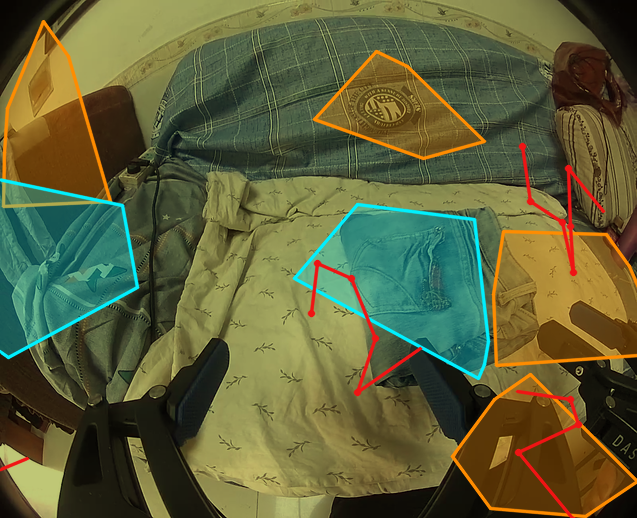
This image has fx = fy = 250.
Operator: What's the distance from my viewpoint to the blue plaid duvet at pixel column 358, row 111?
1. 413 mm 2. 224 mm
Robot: 1
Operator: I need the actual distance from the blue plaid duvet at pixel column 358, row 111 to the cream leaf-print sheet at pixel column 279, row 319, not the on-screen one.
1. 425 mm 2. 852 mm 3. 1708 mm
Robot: 1
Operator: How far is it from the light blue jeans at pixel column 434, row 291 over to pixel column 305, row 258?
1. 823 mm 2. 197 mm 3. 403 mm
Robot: 2
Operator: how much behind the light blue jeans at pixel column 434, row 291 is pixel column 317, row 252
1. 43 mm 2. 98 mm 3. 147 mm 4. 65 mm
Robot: 3
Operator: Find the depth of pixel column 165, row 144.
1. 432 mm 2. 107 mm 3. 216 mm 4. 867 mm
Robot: 1
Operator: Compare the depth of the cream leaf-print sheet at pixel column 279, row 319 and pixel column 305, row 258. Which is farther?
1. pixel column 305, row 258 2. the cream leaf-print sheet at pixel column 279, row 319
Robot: 1
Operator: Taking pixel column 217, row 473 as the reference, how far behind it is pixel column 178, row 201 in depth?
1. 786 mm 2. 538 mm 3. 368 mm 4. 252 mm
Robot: 4
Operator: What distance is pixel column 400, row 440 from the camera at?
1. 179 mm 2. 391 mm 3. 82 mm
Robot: 1
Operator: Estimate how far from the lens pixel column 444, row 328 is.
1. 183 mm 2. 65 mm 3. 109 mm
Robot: 1
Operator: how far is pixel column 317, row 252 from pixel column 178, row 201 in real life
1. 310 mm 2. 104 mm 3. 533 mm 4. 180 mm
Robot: 1
